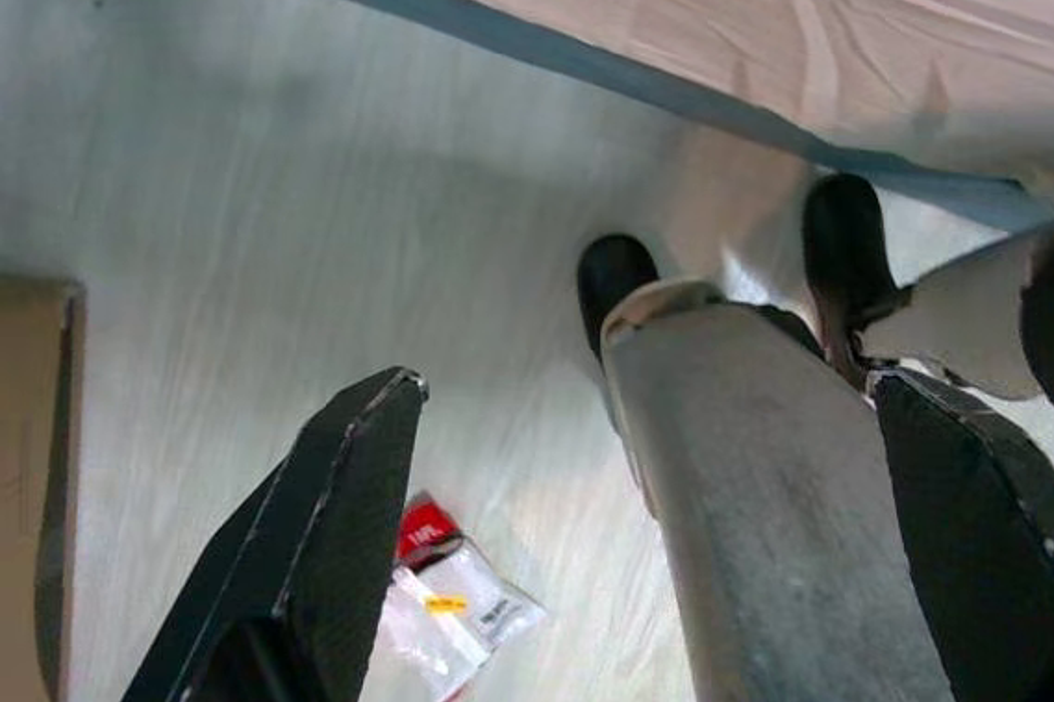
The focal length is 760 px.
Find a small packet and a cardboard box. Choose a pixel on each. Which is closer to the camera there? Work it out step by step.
Small packet: at (451, 612), depth ≈ 67.1 cm
Cardboard box: at (39, 310), depth ≈ 57.0 cm
Depths: 57.0 < 67.1
Closer: cardboard box
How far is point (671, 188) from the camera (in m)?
0.633
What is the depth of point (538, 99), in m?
0.605
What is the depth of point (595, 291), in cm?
60.9
